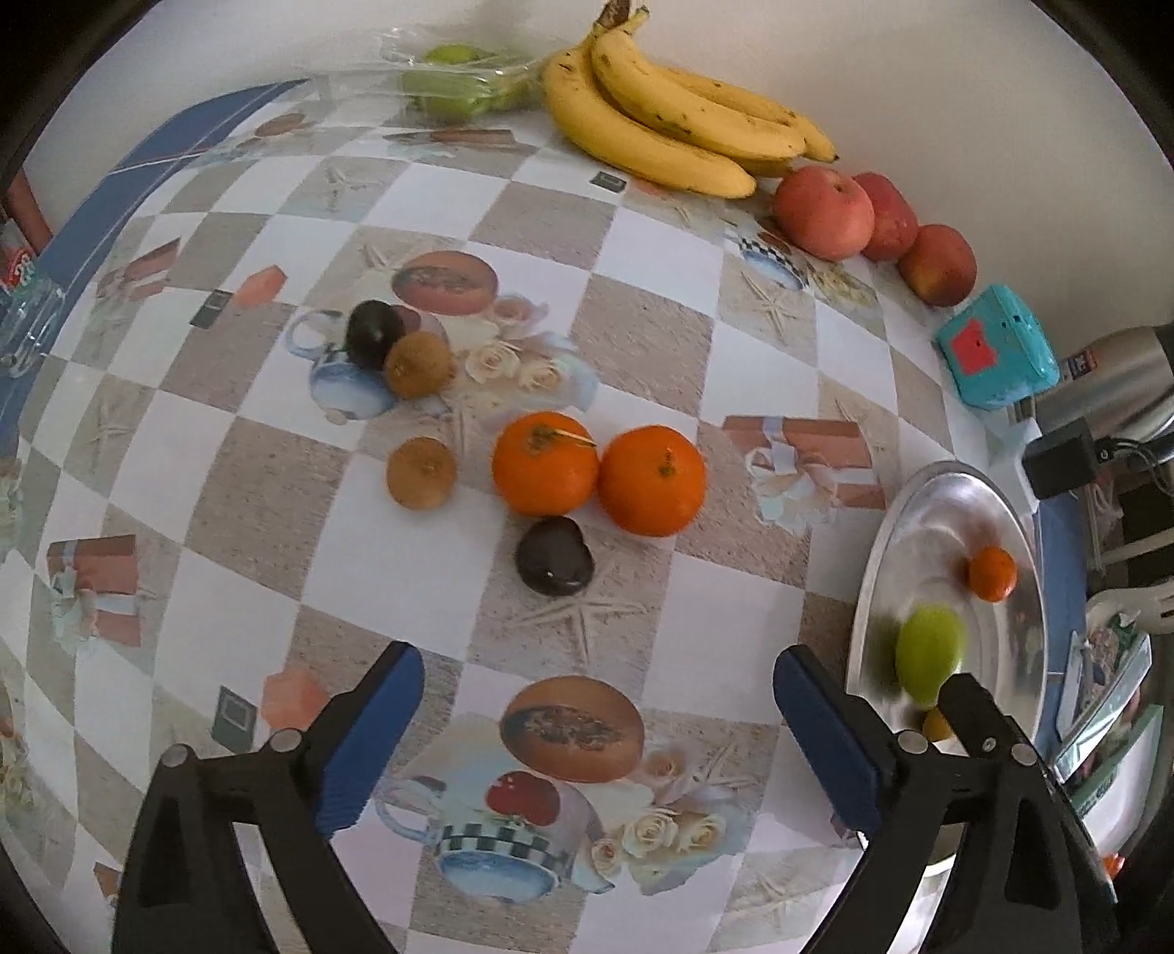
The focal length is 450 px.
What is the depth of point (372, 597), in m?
0.146
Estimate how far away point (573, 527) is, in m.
0.152
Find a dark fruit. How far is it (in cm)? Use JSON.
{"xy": [552, 558], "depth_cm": 14.5}
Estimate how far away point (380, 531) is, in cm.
15.2
